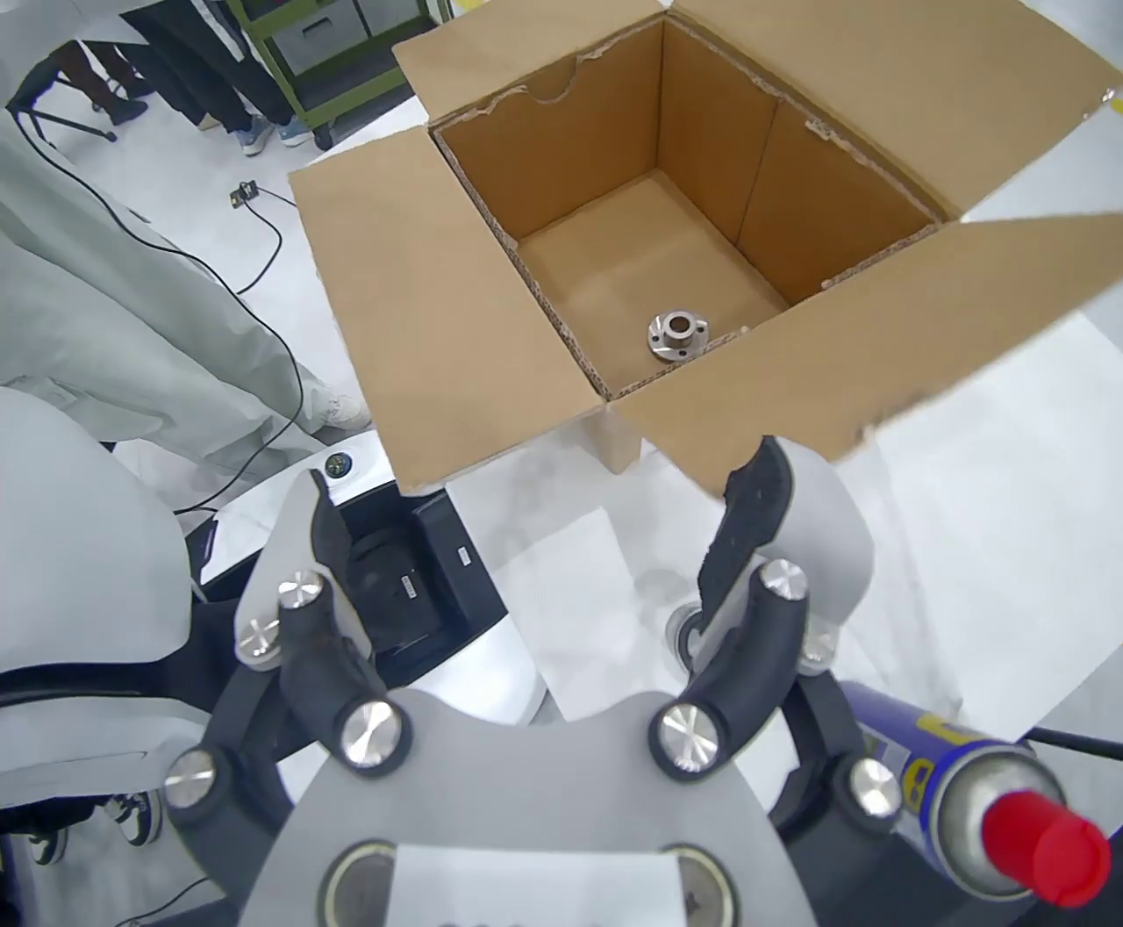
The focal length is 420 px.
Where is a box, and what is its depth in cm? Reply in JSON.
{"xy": [456, 290], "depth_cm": 26.6}
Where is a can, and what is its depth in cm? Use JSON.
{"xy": [967, 790], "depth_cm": 14.9}
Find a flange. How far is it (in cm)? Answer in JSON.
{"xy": [675, 335], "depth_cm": 37.6}
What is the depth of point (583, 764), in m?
0.052
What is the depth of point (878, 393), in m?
0.195
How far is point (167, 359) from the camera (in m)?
0.647
